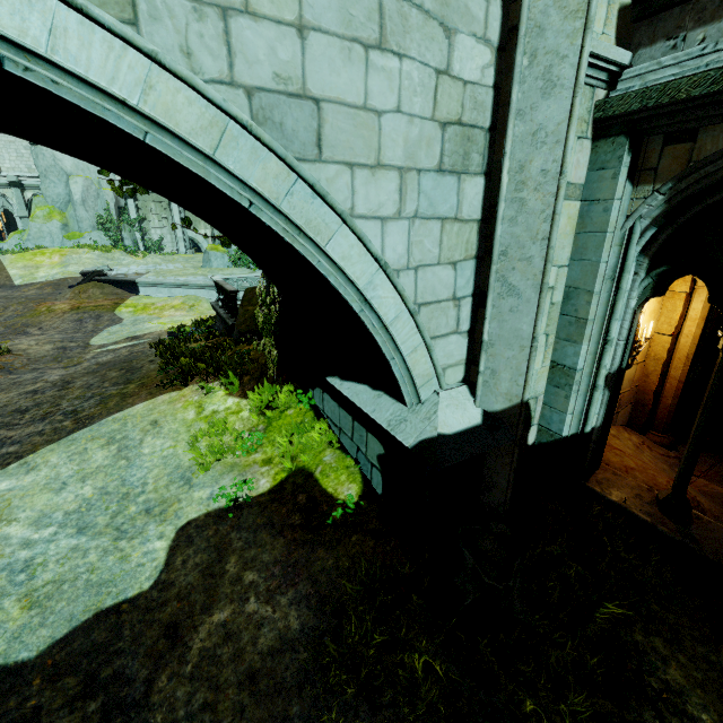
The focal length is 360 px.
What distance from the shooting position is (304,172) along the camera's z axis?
9.36 ft

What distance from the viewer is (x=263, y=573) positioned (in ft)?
14.6

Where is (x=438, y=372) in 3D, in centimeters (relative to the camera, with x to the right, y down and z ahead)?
(91, 13, 427)

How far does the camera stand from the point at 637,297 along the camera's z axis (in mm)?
4359

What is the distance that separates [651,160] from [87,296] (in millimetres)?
23350

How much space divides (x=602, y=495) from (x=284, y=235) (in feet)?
16.4

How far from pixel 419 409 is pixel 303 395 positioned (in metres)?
3.34

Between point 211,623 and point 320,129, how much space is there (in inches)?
200

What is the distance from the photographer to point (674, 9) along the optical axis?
11.2 feet

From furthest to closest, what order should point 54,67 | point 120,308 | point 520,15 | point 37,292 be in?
point 37,292, point 120,308, point 520,15, point 54,67

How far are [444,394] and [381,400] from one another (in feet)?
2.92

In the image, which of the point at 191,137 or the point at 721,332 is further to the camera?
the point at 721,332

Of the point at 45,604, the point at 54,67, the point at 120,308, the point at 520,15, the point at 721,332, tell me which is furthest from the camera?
the point at 120,308

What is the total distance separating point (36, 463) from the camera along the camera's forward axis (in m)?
6.39

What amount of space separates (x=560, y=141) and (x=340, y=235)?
2.20 meters

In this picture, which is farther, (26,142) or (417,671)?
(26,142)

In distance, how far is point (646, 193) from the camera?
3.86 metres

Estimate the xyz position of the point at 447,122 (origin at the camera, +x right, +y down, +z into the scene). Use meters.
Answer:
(0.82, -2.26, 3.42)

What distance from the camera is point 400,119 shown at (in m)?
3.18

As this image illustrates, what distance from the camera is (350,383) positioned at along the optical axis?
5.45 meters

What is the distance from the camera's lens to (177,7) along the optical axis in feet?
7.41

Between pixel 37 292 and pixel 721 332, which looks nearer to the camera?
pixel 721 332

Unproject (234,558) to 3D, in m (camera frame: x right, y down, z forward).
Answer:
(-1.64, 2.55, 4.67)
